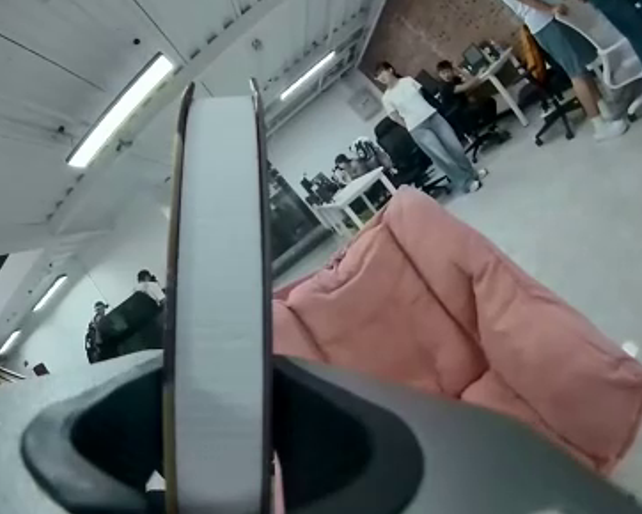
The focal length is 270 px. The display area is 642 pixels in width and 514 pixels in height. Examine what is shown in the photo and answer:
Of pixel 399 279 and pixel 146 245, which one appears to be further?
pixel 146 245

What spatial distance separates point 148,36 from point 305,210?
4046mm

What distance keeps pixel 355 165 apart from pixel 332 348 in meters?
3.87

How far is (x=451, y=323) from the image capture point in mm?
693

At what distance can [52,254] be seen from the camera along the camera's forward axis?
8.615ft

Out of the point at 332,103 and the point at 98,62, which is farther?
the point at 332,103

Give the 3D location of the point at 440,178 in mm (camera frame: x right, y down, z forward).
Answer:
(1590, -969, 3493)

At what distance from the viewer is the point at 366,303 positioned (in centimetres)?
76.9

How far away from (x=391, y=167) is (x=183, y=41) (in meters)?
3.06

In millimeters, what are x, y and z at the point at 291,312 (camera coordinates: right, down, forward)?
(-83, 169, 811)

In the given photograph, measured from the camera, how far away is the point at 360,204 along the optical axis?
13.370 ft

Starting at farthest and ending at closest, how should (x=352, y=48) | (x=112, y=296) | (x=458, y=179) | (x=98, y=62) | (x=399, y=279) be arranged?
(x=352, y=48), (x=112, y=296), (x=458, y=179), (x=98, y=62), (x=399, y=279)

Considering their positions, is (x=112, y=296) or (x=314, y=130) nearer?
(x=112, y=296)

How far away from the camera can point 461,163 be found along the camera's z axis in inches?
106.21

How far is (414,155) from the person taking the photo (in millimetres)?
3433

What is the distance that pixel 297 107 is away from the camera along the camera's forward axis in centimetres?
487.5

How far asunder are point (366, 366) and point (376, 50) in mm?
5806

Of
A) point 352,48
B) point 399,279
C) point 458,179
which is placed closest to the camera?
point 399,279

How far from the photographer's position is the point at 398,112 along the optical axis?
104.94 inches

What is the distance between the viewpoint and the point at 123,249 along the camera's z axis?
133.23 inches

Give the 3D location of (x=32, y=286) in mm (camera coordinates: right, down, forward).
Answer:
(-4445, 659, 2630)

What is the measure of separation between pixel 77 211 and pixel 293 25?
12.660 feet

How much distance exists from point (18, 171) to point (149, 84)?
1.55 metres
